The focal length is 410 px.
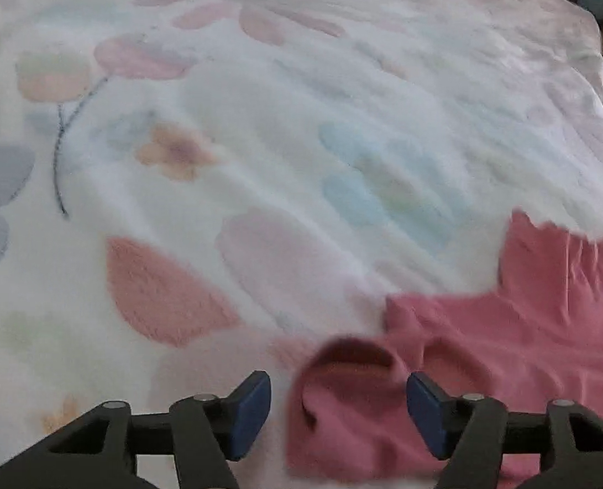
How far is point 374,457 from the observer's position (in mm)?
175

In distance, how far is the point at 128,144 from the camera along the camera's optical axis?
0.30 m

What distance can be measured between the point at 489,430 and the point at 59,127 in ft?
1.17

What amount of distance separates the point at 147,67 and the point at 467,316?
0.38m

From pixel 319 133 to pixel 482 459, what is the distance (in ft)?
1.12

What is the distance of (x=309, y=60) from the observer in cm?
47.5

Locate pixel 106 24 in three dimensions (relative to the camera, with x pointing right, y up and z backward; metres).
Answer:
(-0.249, 0.280, -0.423)

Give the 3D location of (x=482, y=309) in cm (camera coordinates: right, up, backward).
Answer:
(13.4, -4.7, -28.3)

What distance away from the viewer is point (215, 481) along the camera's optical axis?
0.210 ft

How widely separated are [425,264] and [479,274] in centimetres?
5.1

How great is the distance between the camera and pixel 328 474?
171 mm

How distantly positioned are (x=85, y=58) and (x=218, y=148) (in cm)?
20.6

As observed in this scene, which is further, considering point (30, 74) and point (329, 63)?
point (329, 63)

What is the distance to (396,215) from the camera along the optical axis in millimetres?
336

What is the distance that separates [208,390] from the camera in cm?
19.1

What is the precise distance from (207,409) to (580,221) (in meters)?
0.48

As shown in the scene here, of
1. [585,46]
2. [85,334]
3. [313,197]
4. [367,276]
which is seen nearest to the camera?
[85,334]

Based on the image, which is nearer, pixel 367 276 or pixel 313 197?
pixel 367 276

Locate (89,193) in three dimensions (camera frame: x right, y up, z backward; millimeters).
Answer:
(-147, 37, -259)

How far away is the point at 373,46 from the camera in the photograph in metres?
0.56

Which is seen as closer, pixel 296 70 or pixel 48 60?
pixel 48 60

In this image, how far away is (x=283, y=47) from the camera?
0.48 metres

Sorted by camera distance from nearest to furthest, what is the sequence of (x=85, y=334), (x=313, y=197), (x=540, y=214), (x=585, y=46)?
1. (x=85, y=334)
2. (x=313, y=197)
3. (x=540, y=214)
4. (x=585, y=46)
